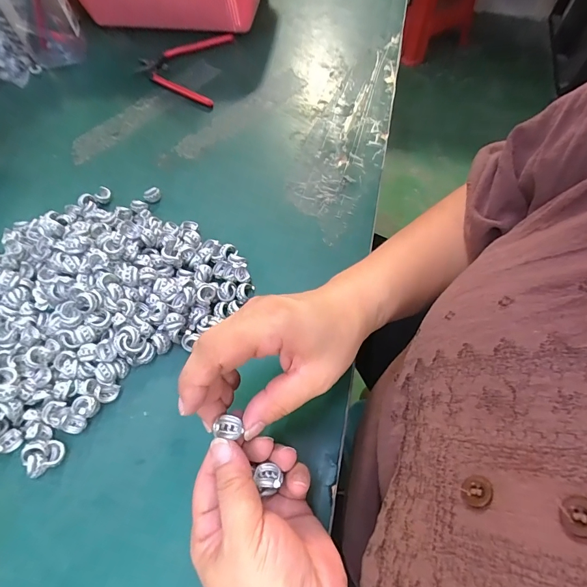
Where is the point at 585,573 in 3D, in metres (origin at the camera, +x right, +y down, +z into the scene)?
(0.096, 0.092, 0.120)

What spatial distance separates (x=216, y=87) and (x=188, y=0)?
116 millimetres

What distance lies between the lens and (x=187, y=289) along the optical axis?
1.022 feet

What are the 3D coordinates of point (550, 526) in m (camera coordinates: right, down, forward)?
(0.094, 0.085, 0.133)

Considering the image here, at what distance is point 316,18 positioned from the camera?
56.9cm

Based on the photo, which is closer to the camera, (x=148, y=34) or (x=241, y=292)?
(x=241, y=292)

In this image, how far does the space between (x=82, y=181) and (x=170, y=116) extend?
138 millimetres

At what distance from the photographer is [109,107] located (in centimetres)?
47.9

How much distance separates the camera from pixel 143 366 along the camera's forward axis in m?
0.308

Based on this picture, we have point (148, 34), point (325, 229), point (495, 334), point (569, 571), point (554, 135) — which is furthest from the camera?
point (148, 34)

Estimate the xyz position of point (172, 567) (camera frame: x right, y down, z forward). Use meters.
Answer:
(-0.081, 0.184, 0.244)

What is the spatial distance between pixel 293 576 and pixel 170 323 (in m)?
0.200

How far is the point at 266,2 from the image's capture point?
0.582 m

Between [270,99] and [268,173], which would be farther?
[270,99]

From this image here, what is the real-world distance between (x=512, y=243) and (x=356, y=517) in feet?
0.877

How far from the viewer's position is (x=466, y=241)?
0.269 metres

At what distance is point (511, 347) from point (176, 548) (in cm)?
24.9

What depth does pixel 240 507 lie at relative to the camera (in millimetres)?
189

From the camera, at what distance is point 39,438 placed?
274 millimetres

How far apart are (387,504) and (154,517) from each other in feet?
0.542

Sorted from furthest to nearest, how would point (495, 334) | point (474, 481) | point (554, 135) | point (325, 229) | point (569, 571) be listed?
1. point (325, 229)
2. point (554, 135)
3. point (495, 334)
4. point (474, 481)
5. point (569, 571)

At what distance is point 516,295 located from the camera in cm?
18.4

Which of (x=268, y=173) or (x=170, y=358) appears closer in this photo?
(x=170, y=358)
